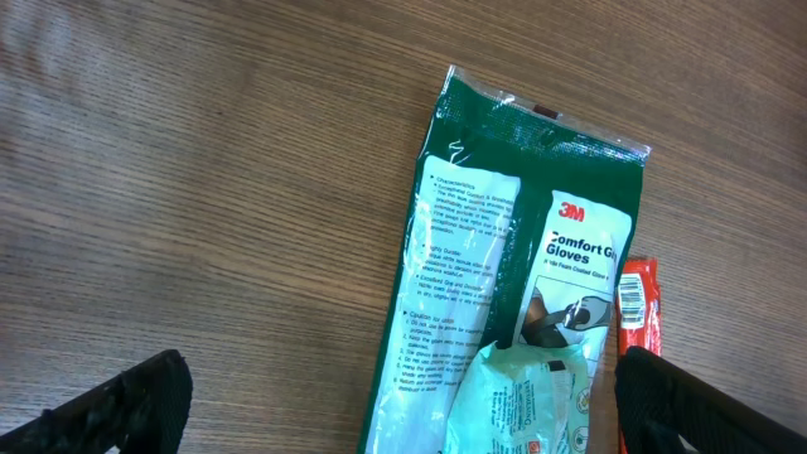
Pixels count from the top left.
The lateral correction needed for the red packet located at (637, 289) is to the right.
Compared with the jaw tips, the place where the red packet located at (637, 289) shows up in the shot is higher.
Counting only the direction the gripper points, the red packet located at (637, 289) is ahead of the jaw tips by 13.5 centimeters.
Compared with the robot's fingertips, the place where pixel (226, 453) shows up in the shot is lower.
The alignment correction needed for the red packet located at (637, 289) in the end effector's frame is 14.0 centimeters right and 7.0 centimeters down.
